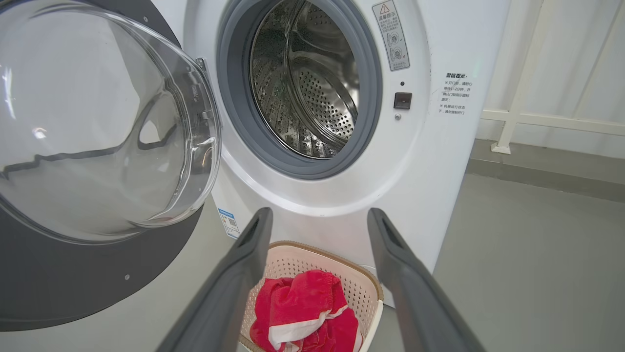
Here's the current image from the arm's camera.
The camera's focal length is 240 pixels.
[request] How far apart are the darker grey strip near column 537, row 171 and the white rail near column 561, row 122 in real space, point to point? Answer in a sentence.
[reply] My estimate is 24.1 cm.
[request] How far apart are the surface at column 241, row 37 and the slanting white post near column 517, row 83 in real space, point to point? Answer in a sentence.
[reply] My estimate is 110.0 cm.
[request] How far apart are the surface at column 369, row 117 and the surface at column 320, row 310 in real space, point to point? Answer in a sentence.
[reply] My estimate is 35.1 cm.
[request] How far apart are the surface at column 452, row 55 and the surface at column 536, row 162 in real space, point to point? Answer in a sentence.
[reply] My estimate is 101.1 cm.
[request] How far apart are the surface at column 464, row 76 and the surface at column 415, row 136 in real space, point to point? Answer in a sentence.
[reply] My estimate is 9.6 cm.
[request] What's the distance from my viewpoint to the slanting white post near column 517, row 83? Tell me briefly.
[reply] 94.2 cm from the camera.
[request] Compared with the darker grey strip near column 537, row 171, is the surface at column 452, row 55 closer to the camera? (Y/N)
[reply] Y
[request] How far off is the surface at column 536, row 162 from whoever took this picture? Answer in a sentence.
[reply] That's 94.0 cm.
